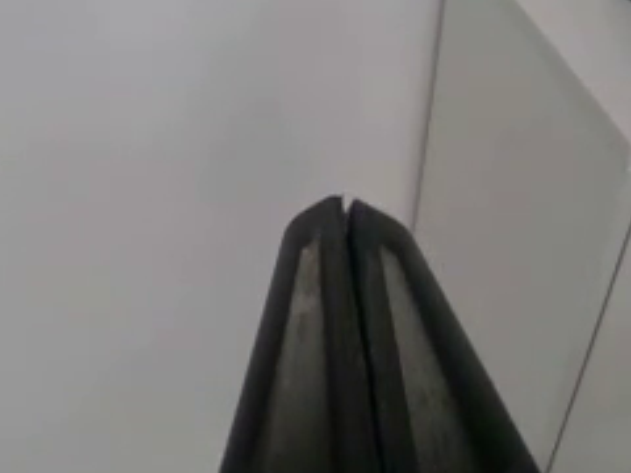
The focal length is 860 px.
When the spot at <11, 82> and the spot at <151, 269> are compared by camera distance, the farther is the spot at <151, 269>.
When the spot at <272, 190> and the spot at <556, 208> are compared by camera distance, the farther is the spot at <272, 190>.
When the spot at <498, 9> and the spot at <164, 295> are compared by camera distance, the farther is the spot at <164, 295>.
